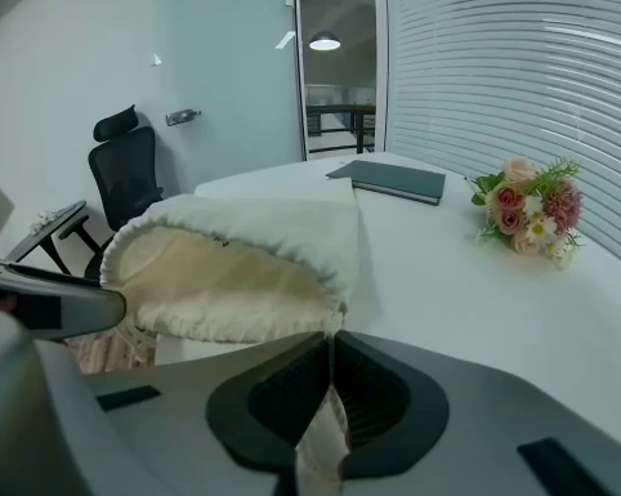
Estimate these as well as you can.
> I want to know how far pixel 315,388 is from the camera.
Around 9.2 centimeters.
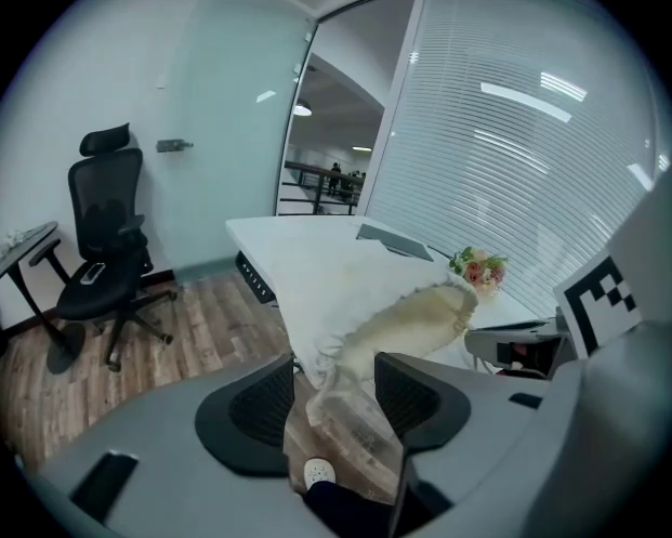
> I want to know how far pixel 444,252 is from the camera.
Around 56.7 centimeters.
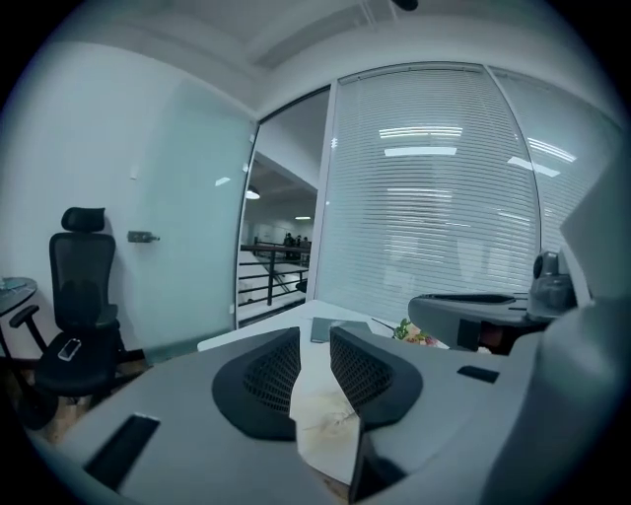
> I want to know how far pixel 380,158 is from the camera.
Around 63.4 centimeters.
